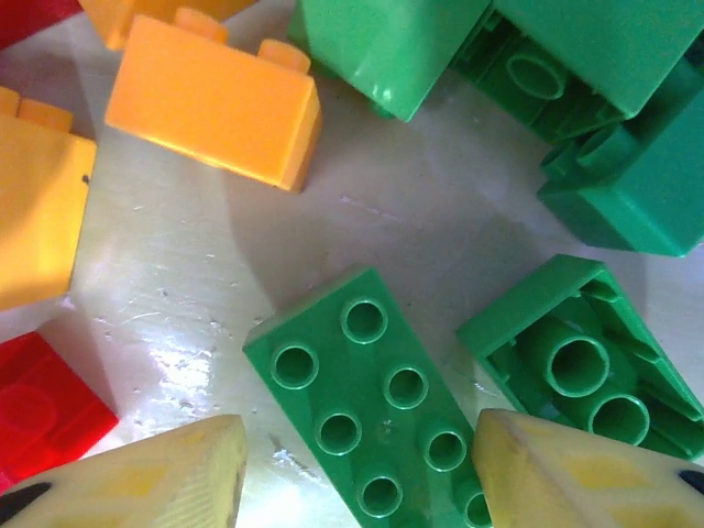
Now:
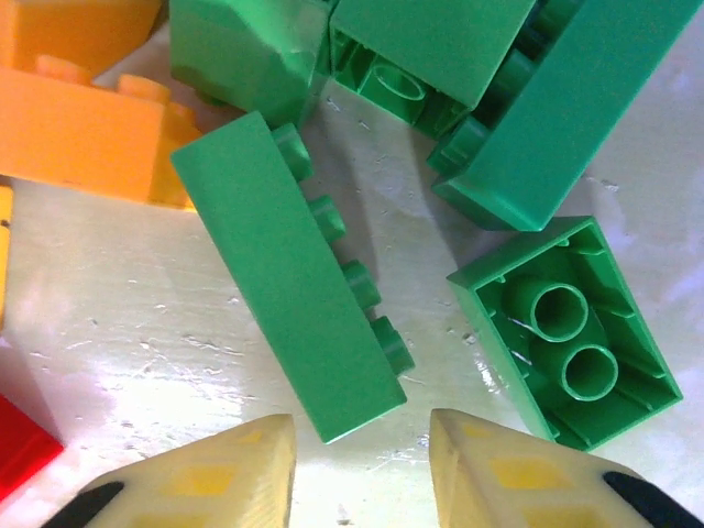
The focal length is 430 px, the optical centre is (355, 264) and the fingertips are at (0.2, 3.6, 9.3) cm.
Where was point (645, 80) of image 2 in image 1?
out of view
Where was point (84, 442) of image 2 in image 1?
[139, 417]
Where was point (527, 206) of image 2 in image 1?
[672, 228]
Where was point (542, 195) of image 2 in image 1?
[693, 218]
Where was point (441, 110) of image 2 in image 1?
[568, 114]
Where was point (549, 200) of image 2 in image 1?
[700, 227]
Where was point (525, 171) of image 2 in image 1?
[679, 190]
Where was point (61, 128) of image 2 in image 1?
[191, 85]
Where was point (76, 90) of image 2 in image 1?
[216, 49]
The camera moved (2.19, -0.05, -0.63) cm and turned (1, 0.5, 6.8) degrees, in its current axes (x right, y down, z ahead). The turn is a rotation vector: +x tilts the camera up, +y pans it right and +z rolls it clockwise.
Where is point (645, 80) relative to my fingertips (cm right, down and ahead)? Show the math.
Match in image 1: out of view, so can't triangulate
Estimated depth ≈ 8.2 cm
Right of the camera = (x − centre x) × depth ÷ focal length = (645 − 355) × 8.2 ÷ 430 = 5.5 cm
Down from the camera = (y − centre y) × depth ÷ focal length = (80 − 264) × 8.2 ÷ 430 = -3.5 cm
From the fingertips = (right, down, depth) − fingertips = (5.5, -3.5, 8.2) − (0.2, 3.6, 9.3) = (5.3, -7.1, -1.1) cm
Between the fingers? no
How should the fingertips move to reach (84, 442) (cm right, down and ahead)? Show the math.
Match in image 1: (139, 417)
Lens distortion: small
Corrected for the turn = (139, 417) rotated by (-1, -0.5, -6.8) degrees = (153, 451)
Parallax in x = 153 − 84 = 69 px
Pixels from centre = 153 − 355 = -202 px
Depth = (focal length × move right − pixels from centre × move ahead) ÷ parallax = (430 × 2.19 − (-202) × (-0.63)) ÷ 69 = (941.7 − 127.26) ÷ 69 = 814.44 ÷ 69 = 11.8 cm
Right of the camera = (x − centre x) × depth ÷ focal length = (84 − 355) × 11.8 ÷ 430 = -7.4 cm
Down from the camera = (y − centre y) × depth ÷ focal length = (442 − 264) × 11.8 ÷ 430 = 4.9 cm
From the fingertips = (right, down, depth) − fingertips = (-7.4, 4.9, 11.8) − (0.2, 3.6, 9.3) = (-7.6, 1.3, 2.5) cm
Between the fingers? no
